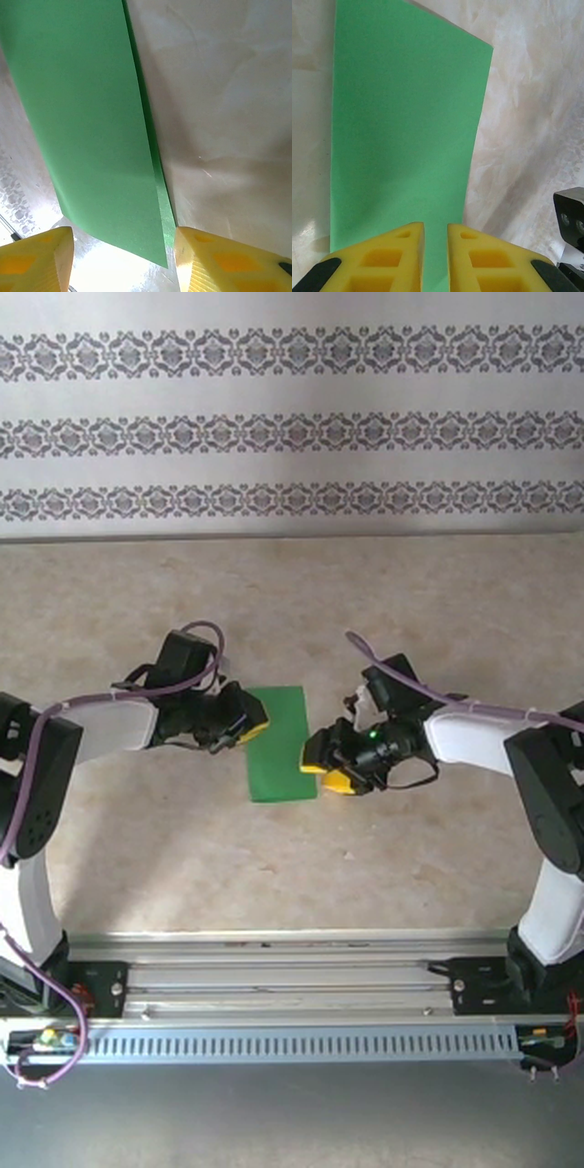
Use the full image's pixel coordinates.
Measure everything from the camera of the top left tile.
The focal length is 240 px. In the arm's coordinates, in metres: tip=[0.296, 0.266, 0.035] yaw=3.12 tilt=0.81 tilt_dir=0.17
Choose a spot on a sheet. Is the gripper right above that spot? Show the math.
Sheet: pixel (86, 122)
Where the gripper would land: (161, 207)
Error right in the picture ≈ -0.048 m
Error up in the picture ≈ 0.026 m
Picture right, in the arm's axes = (cos(yaw), sin(yaw)) = (cos(3.12), sin(3.12)) = (-1.000, 0.022)
Picture up, in the arm's axes = (-sin(yaw), cos(yaw)) = (-0.022, -1.000)
Move = error right × picture right + error up × picture up = -0.048 × (-1.000, 0.022) + 0.026 × (-0.022, -1.000) = (0.047, -0.027) m
New position = tip + move = (0.296, 0.266) + (0.047, -0.027) = (0.343, 0.239) m
Length of the move = √(0.047² + (-0.027)²) = 0.054 m
Lined up (within 0.02 m)? 0.054 ≥ 0.02, so no
